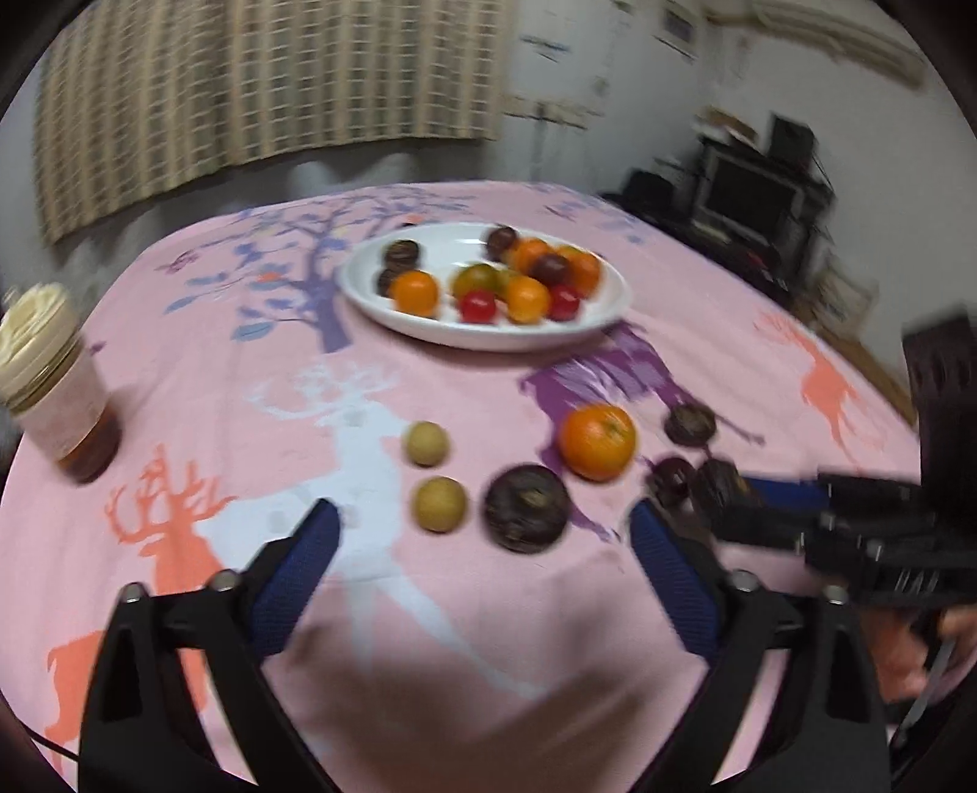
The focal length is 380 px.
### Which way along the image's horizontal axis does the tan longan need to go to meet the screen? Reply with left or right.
Right.

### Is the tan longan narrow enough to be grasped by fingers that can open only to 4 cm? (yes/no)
Yes.

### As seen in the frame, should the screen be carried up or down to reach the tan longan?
Down.

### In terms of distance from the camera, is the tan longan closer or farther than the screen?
Closer.

